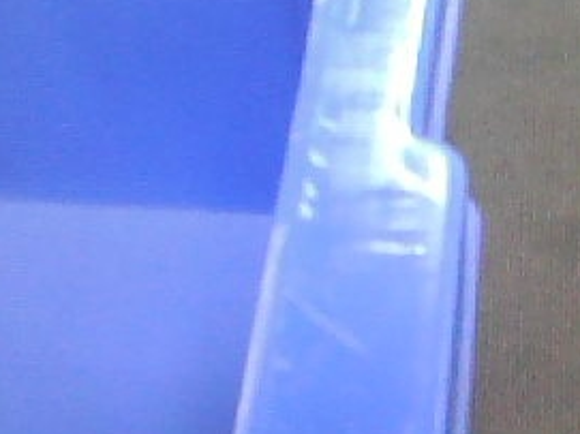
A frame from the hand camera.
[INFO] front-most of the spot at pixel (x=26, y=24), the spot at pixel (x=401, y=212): spot at pixel (x=401, y=212)
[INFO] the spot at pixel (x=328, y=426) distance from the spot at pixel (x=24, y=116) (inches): 8.9
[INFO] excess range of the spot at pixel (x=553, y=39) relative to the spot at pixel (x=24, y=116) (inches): 11.5
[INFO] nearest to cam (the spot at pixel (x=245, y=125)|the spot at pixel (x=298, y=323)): spot at pixel (x=298, y=323)
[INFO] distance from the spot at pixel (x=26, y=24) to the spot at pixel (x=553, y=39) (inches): 15.5
